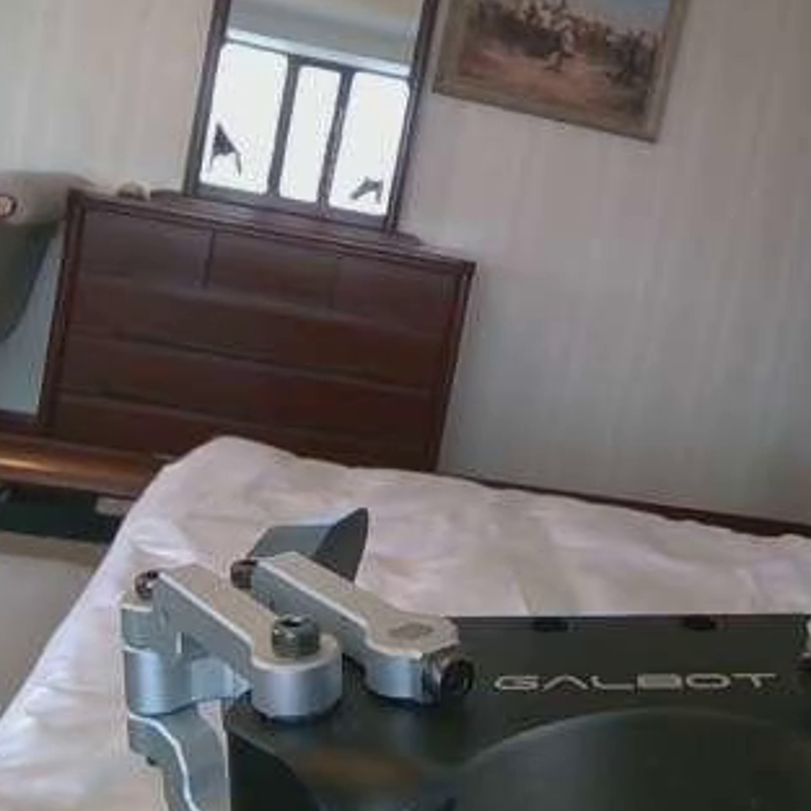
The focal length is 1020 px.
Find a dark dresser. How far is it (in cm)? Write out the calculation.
Pixel: (294, 332)
Edge pixels: (57, 308), (454, 368)
Size in pixels = √((454 − 57)² + (368 − 308)²) = 402 px
Physical size ≈ 114.6 cm
Depth = focal length × physical size ÷ size in pixels = 1020 × 114.6 ÷ 402 = 290.8 cm
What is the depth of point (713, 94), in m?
3.650
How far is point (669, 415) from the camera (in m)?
3.761
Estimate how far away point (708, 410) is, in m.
3.786
